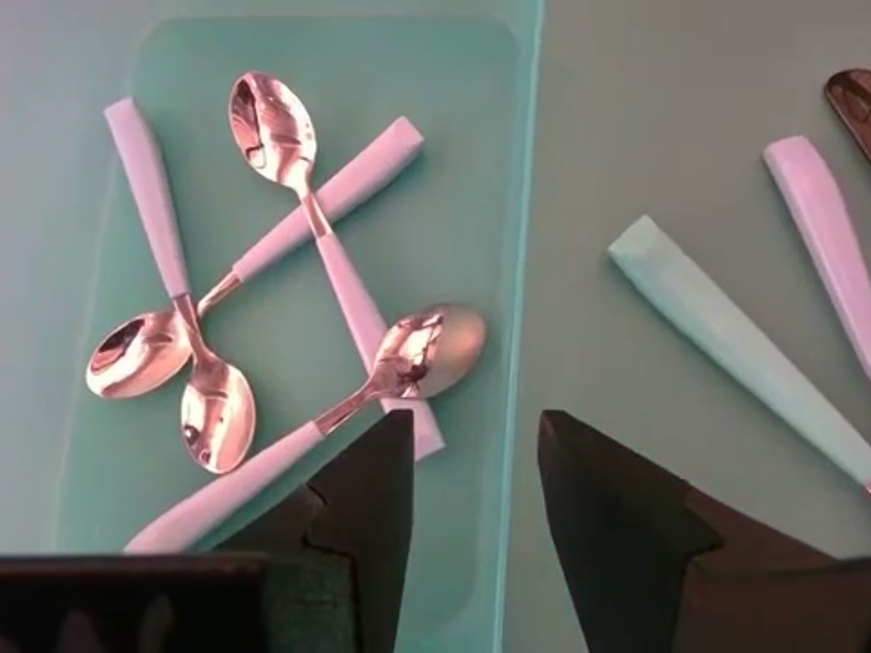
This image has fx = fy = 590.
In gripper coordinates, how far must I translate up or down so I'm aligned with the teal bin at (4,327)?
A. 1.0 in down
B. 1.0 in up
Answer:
A
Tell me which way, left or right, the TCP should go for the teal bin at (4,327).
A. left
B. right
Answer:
A
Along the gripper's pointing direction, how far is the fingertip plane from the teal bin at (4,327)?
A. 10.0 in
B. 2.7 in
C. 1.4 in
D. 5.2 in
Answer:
D
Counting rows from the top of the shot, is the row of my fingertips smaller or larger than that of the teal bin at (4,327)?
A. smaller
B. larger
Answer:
B
